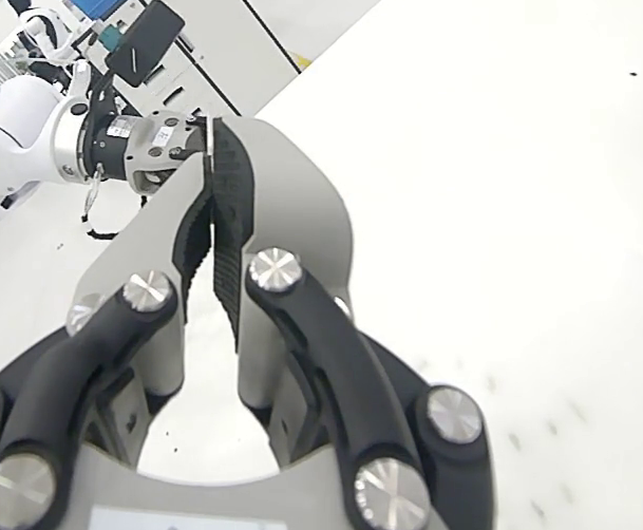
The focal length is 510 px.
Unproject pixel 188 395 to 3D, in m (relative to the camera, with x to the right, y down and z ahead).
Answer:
(-0.105, 0.106, 0.431)

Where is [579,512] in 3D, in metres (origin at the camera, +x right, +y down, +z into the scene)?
(0.101, 0.097, 0.248)

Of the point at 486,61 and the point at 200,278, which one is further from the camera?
the point at 200,278

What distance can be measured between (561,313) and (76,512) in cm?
27.8

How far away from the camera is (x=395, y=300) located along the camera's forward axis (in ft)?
1.20

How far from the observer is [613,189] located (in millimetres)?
320

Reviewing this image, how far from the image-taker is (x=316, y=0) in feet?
10.65

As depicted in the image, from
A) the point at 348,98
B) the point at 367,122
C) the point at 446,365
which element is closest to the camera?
the point at 446,365

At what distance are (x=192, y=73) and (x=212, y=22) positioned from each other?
0.20 metres

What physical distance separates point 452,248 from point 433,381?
0.09 metres

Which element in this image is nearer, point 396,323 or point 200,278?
point 396,323

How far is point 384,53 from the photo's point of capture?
573 mm

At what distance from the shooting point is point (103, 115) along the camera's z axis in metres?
0.38

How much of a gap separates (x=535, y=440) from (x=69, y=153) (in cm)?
35.0

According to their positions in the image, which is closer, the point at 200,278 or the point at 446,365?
the point at 446,365

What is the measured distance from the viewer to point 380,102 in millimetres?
518

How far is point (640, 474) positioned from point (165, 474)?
0.29 metres

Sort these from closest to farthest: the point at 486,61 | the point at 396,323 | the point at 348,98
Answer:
the point at 396,323
the point at 486,61
the point at 348,98

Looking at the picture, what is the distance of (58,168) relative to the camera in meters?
0.39

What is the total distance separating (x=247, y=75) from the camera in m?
1.88

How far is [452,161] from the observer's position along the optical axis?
40.8 cm

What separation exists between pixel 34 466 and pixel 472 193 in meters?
0.35

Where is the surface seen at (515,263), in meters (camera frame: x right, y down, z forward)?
(0.112, -0.004, 0.330)
